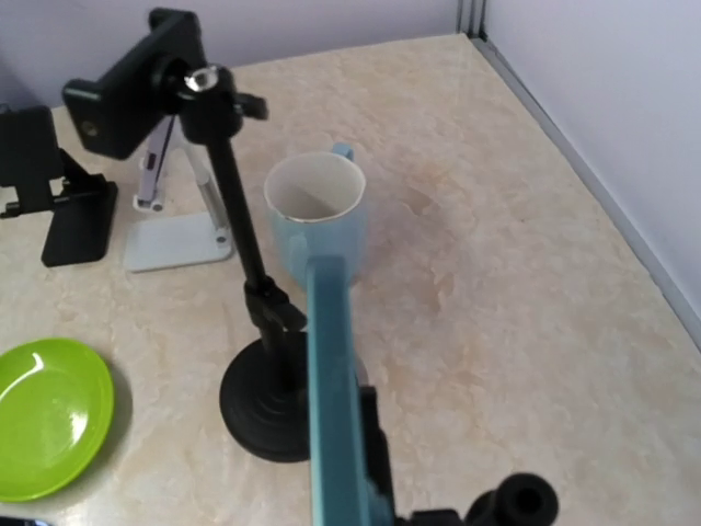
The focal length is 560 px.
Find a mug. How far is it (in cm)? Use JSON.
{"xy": [314, 189], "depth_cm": 49.4}
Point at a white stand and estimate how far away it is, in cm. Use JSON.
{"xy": [195, 238], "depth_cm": 55.3}
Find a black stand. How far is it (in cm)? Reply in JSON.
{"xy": [33, 159], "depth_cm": 46.3}
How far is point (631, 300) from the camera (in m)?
0.493
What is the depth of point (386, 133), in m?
0.659
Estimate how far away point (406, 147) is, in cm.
64.2
